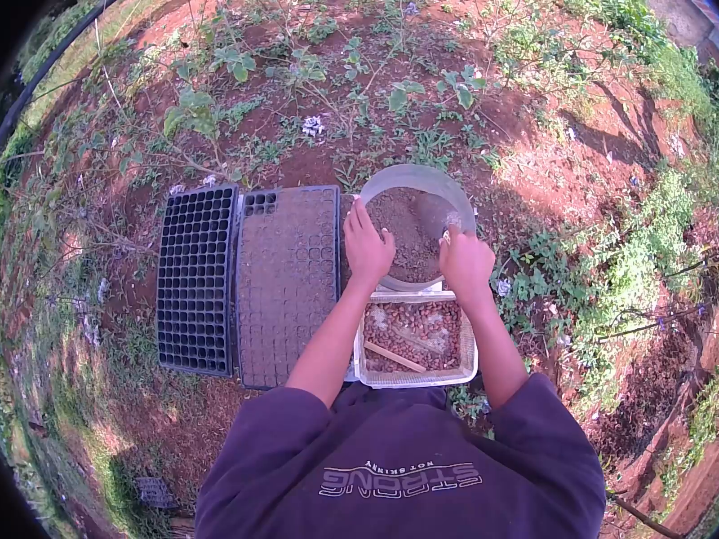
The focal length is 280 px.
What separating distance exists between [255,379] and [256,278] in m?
0.261

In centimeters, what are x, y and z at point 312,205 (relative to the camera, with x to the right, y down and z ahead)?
(-12.3, -16.6, 69.7)

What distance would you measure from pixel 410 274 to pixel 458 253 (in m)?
0.203

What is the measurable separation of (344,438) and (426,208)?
48.2 cm

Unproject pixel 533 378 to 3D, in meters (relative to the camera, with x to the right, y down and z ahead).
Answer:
(0.257, 0.165, 0.328)

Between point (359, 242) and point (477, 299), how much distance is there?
8.96 inches

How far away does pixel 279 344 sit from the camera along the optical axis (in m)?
0.646

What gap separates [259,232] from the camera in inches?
27.26

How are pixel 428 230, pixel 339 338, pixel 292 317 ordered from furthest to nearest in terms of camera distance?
1. pixel 292 317
2. pixel 428 230
3. pixel 339 338

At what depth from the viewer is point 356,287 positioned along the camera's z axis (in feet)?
1.486

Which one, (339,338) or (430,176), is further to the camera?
(430,176)

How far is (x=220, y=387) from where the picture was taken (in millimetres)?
1414

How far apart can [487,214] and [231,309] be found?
1438mm

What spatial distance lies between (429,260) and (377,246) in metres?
0.168

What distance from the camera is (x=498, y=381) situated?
35.4 centimetres

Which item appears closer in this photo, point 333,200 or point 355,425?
point 355,425

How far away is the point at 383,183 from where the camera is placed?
22.23 inches

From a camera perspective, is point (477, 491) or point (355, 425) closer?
point (477, 491)

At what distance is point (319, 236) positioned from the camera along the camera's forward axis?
2.249 feet

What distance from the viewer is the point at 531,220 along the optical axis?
57.75 inches

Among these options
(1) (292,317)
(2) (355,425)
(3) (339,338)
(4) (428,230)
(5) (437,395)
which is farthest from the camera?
(1) (292,317)

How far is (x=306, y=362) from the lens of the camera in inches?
13.75

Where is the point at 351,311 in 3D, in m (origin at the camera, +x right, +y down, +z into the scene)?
(-0.012, 0.065, 0.421)
